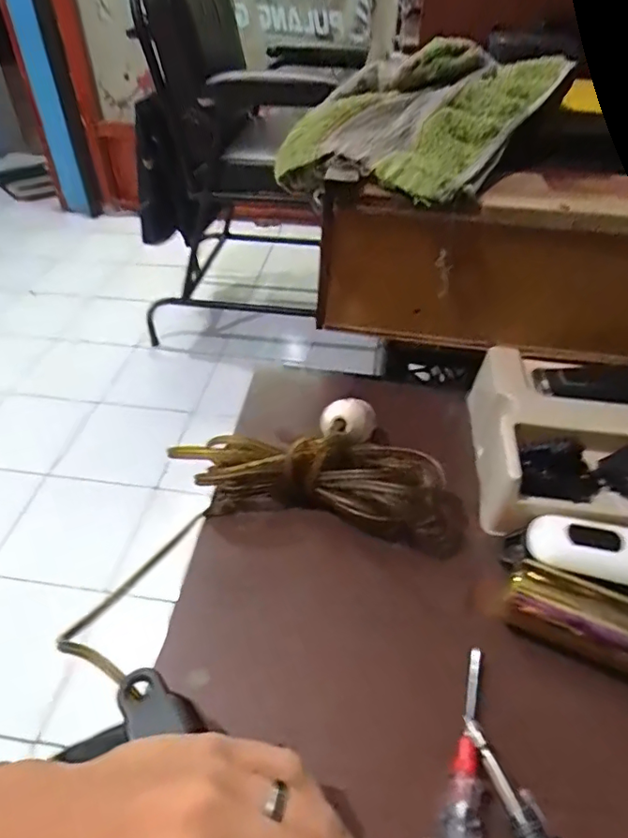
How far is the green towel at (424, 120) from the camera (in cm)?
42.3
